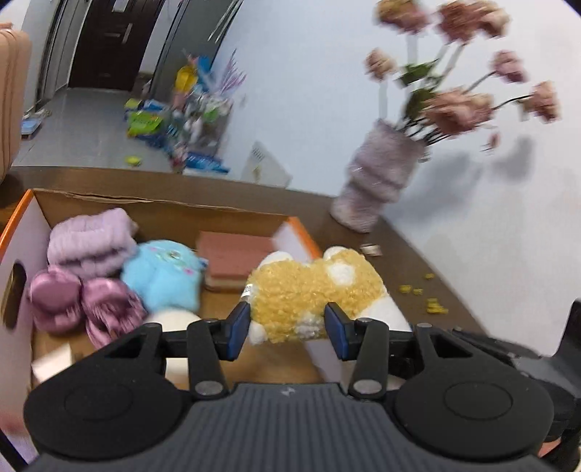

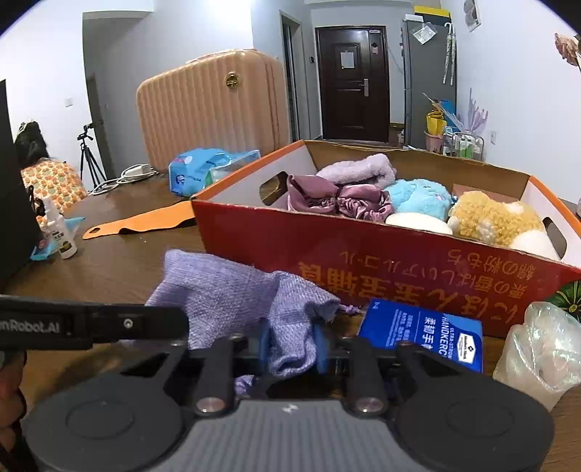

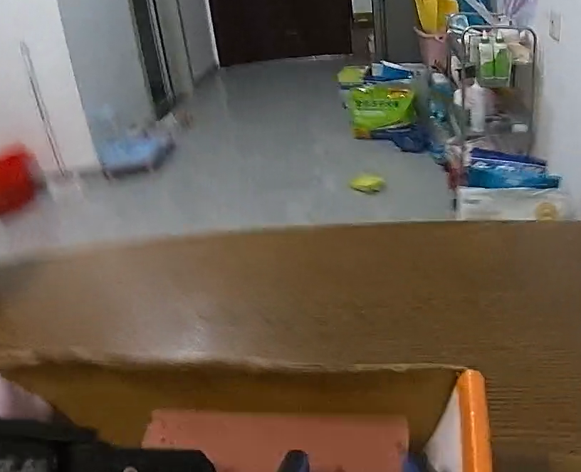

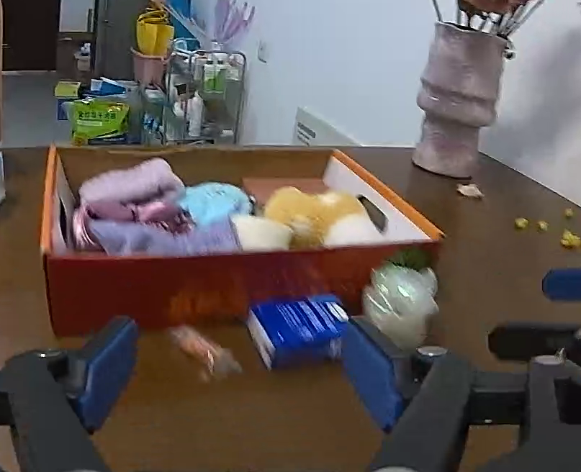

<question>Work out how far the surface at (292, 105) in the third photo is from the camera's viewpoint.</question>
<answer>3.25 metres</answer>
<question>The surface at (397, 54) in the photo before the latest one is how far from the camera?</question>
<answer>2.65 metres</answer>
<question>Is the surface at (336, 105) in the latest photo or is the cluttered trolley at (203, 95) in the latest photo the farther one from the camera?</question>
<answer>the cluttered trolley at (203, 95) in the latest photo</answer>
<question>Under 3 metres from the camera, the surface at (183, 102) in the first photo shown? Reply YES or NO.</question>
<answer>YES</answer>
